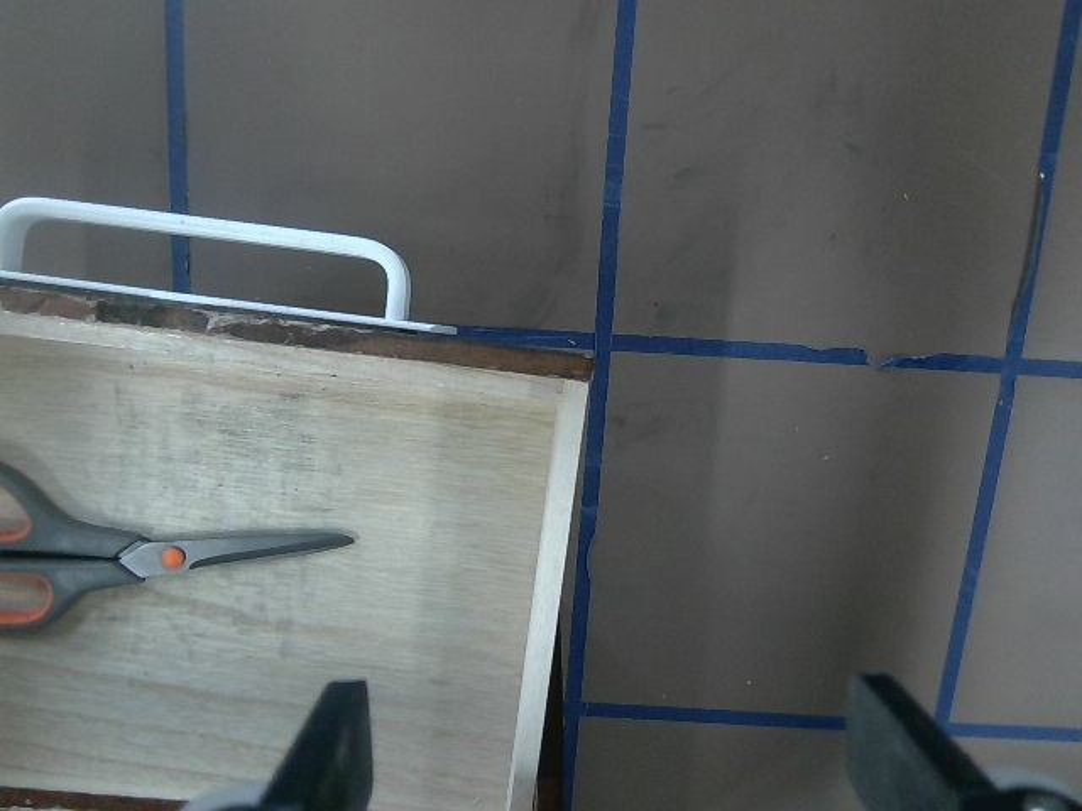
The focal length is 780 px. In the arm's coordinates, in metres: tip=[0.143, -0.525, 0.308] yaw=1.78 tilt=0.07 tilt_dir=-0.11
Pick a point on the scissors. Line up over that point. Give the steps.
Scissors: pixel (58, 558)
Going straight down, the gripper lands at: (577, 422)
Offset right in the picture ≈ -0.228 m
Offset up in the picture ≈ -0.033 m
Picture right, in the arm's axes = (cos(yaw), sin(yaw)) = (cos(1.78), sin(1.78)) = (-0.208, 0.978)
Picture up, in the arm's axes = (-sin(yaw), cos(yaw)) = (-0.978, -0.208)
Move = offset right * picture right + offset up * picture up = -0.228 * (-0.208, 0.978) + (-0.033) * (-0.978, -0.208) = (0.080, -0.216) m
Target = tip + move = (0.143, -0.525) + (0.080, -0.216) = (0.223, -0.741) m
Distance to move = sqrt(0.080^2 + (-0.216)^2) = 0.230 m
Lined up before moving (within 0.02 m)? 0.230 >= 0.02, so no
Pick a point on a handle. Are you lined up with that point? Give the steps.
Handle: pixel (24, 212)
Going straight down, the gripper lands at: (577, 422)
Offset right in the picture ≈ -0.212 m
Offset up in the picture ≈ 0.112 m
Picture right, in the arm's axes = (cos(yaw), sin(yaw)) = (cos(1.78), sin(1.78)) = (-0.208, 0.978)
Picture up, in the arm's axes = (-sin(yaw), cos(yaw)) = (-0.978, -0.208)
Move = offset right * picture right + offset up * picture up = -0.212 * (-0.208, 0.978) + 0.112 * (-0.978, -0.208) = (-0.065, -0.231) m
Target = tip + move = (0.143, -0.525) + (-0.065, -0.231) = (0.078, -0.756) m
Distance to move = sqrt((-0.065)^2 + (-0.231)^2) = 0.240 m
Lined up (within 0.02 m)? 0.240 >= 0.02, so no
